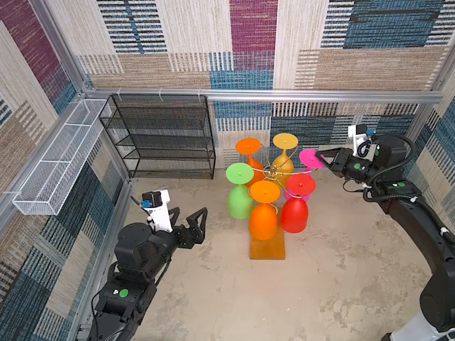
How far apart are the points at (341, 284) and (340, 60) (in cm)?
72.7
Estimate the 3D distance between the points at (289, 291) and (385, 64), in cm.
80.7
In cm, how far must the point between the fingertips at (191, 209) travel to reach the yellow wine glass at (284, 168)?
34.6
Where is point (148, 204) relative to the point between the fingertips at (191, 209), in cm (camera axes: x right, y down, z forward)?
-6.2, -1.4, -12.6
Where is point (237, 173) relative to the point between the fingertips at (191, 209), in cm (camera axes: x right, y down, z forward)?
11.1, -9.4, 5.4
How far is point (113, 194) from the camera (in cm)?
116.6
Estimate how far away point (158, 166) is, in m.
1.248
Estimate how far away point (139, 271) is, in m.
0.506
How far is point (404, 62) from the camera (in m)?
0.916
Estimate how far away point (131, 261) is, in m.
0.492
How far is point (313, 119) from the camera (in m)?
1.093
